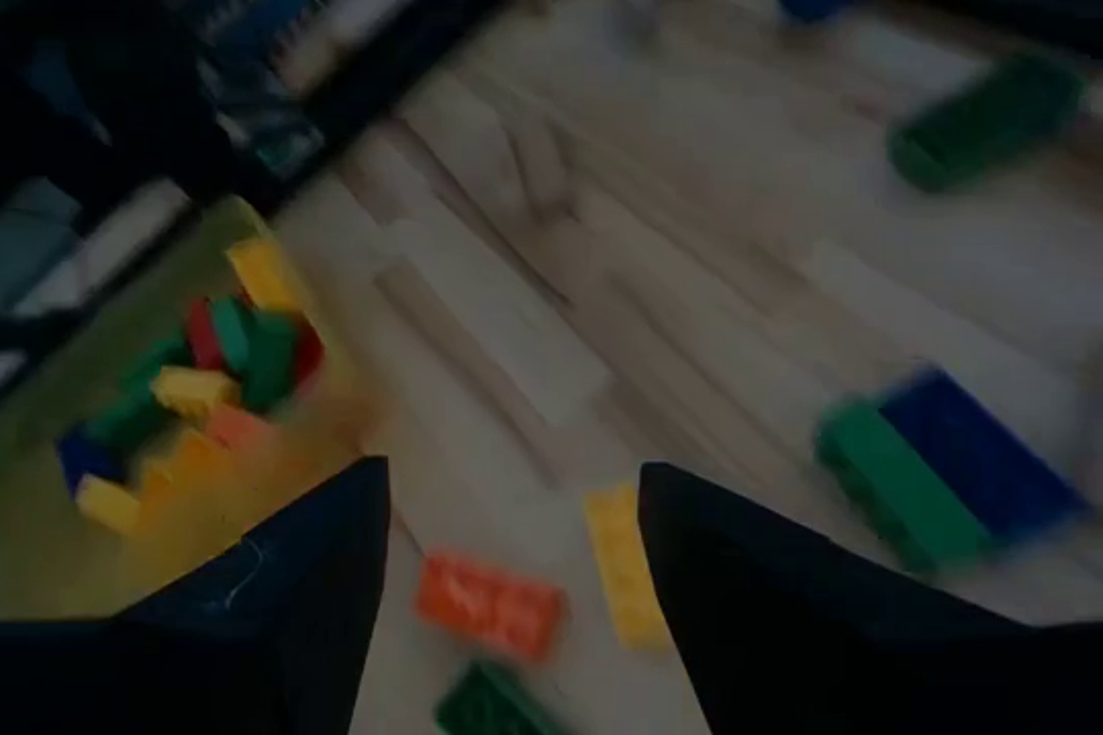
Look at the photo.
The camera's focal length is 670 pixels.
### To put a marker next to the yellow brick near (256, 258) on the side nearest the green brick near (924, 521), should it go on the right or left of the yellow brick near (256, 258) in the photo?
Right

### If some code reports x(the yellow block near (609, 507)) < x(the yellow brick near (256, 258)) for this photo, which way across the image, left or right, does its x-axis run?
Left

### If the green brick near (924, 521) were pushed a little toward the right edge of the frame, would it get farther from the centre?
Yes

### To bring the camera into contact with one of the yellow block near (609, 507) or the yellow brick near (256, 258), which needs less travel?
The yellow block

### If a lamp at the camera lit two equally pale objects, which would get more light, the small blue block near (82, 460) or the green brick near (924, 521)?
The green brick

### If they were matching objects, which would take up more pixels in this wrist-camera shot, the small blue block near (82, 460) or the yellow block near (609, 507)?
The yellow block

